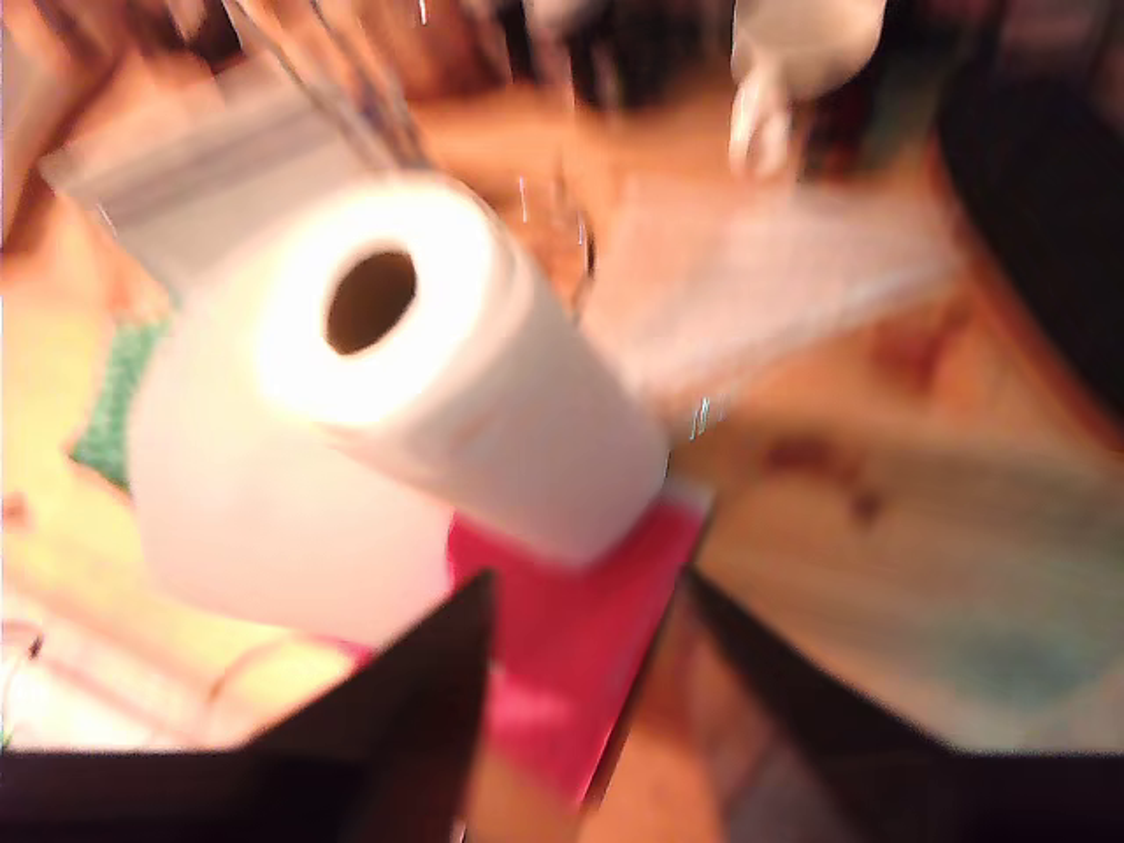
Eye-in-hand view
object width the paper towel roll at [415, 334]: 8.5 centimetres
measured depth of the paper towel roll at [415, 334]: 25.2 centimetres
